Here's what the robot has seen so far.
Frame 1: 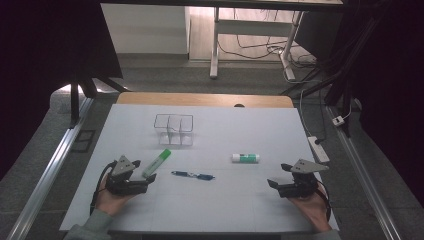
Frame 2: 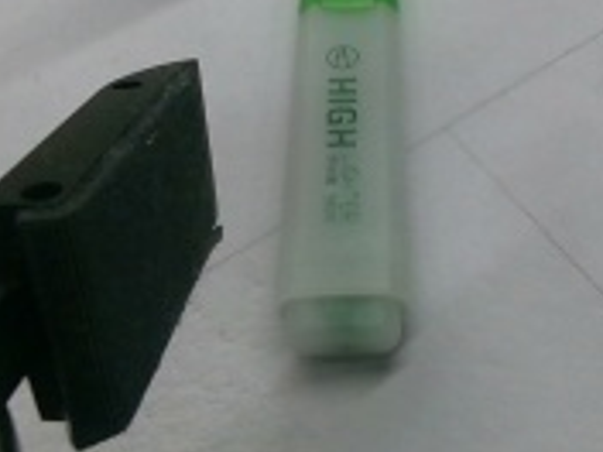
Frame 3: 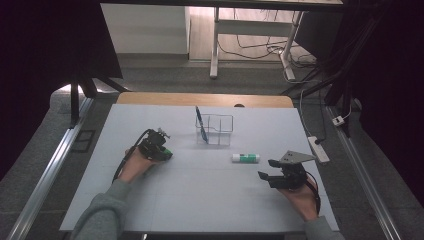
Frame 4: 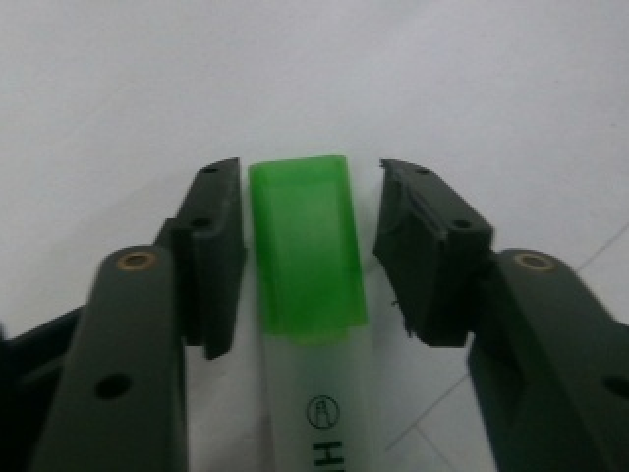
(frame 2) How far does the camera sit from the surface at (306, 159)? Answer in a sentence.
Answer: The depth at the surface at (306, 159) is 15.1 centimeters.
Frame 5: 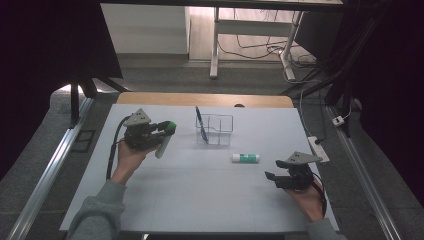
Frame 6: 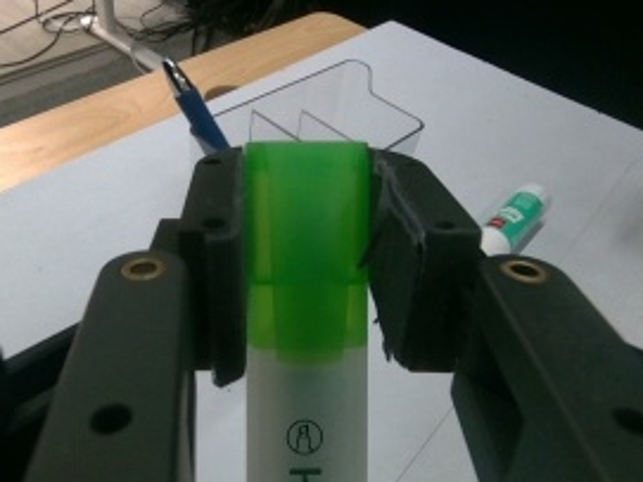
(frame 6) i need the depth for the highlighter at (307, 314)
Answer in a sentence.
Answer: The highlighter at (307, 314) sits 8.9 centimeters from the camera.
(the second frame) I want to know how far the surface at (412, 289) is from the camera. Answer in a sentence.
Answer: The photo places the surface at (412, 289) at a depth of 14.9 centimeters.
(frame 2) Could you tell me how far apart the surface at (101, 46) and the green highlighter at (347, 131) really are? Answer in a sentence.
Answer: The real-world distance between the surface at (101, 46) and the green highlighter at (347, 131) is approximately 7.4 centimeters.
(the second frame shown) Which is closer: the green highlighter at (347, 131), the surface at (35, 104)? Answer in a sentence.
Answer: Of the green highlighter at (347, 131) and the surface at (35, 104), the one in front from the camera's view is the green highlighter at (347, 131).
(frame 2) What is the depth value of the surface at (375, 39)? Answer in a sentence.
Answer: Looking through the camera, the surface at (375, 39) is about 16.5 centimeters away.
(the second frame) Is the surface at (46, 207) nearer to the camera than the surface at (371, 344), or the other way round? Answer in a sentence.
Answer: Weighing the surface at (371, 344) against the surface at (46, 207) for camera distance, the nearer is the surface at (46, 207).
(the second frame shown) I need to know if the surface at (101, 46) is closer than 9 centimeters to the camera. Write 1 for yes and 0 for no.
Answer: 0
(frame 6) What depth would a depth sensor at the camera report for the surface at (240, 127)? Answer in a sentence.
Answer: Measured from the camera, the surface at (240, 127) is 26.6 centimeters away.
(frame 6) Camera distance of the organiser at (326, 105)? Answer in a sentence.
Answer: The depth at the organiser at (326, 105) is 31.7 centimeters.
